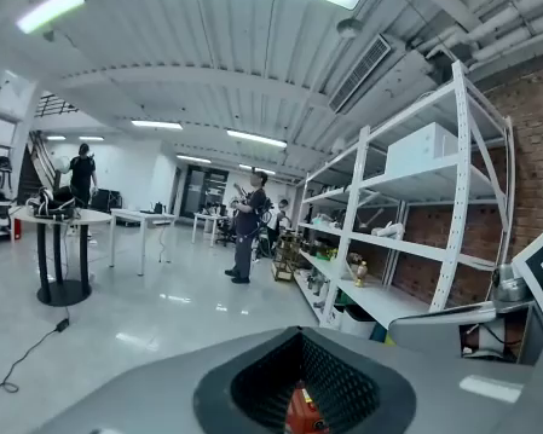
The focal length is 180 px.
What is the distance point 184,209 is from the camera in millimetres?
5518

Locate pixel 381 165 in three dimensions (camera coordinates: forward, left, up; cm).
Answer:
(175.5, -116.6, 59.5)

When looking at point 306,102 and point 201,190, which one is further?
point 201,190

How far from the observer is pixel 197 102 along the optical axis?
125.82 inches

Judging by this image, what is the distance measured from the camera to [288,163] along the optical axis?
554.5 cm

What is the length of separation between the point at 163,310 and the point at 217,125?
3.94 m

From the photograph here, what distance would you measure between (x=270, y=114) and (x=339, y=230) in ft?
9.06

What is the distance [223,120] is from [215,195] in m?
2.31

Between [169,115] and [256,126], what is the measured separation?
2.00 metres

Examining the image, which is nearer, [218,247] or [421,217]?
[421,217]

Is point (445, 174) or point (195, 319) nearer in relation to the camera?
point (445, 174)

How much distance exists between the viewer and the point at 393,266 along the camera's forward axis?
4.859 ft

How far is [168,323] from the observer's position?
1.31 meters

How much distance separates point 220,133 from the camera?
14.551ft

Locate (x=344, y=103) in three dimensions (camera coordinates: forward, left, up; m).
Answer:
(2.005, -0.845, 1.435)

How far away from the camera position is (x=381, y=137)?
1.31 meters

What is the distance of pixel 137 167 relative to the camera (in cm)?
489.4

